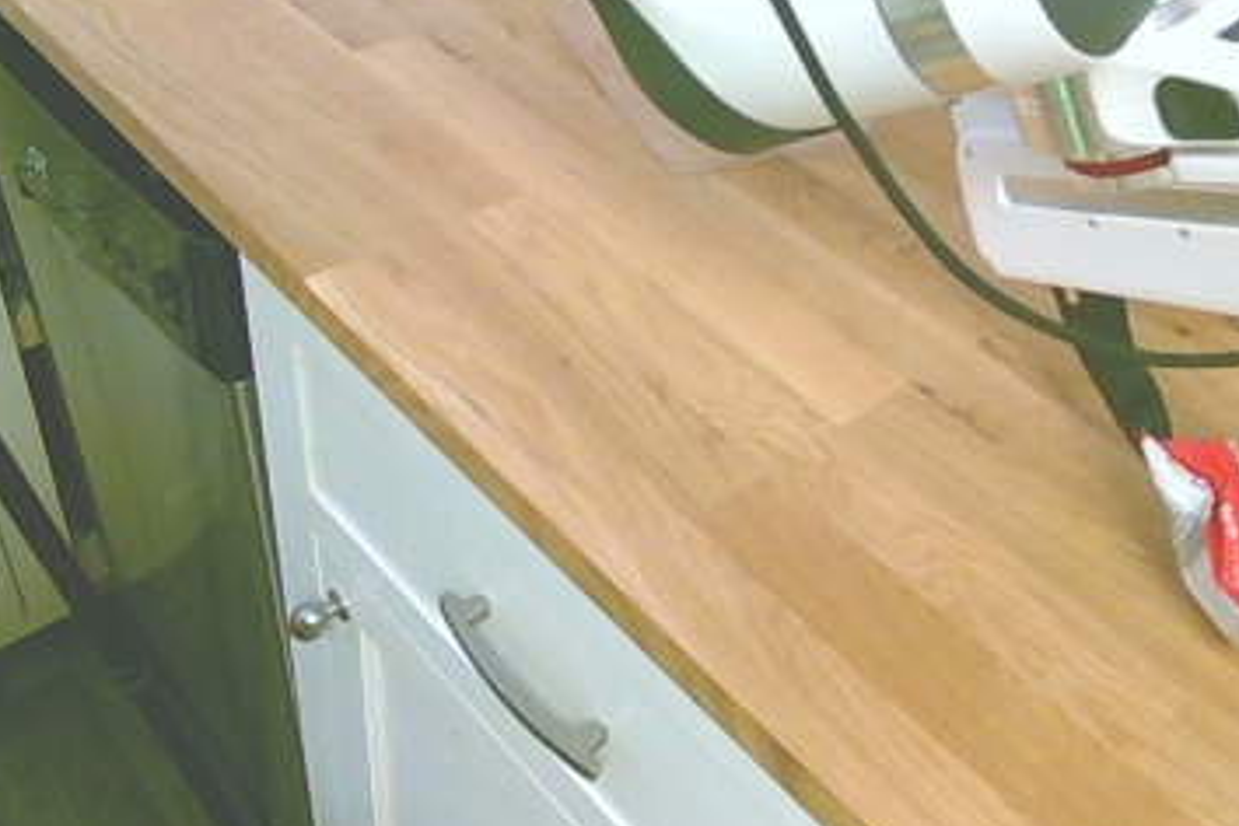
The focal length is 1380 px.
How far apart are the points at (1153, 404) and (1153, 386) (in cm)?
0.8
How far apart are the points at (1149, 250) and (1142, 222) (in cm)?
1.2
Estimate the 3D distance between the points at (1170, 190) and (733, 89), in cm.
17.6
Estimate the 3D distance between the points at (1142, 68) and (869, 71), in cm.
10.6
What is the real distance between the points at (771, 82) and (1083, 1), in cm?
9.8
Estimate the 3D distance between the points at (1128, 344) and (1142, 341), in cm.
0.8
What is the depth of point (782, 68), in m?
0.423
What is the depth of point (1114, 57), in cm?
46.6
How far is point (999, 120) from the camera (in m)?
0.565
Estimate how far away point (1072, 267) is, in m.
0.566
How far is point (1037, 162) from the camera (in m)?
0.550
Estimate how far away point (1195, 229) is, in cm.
49.9
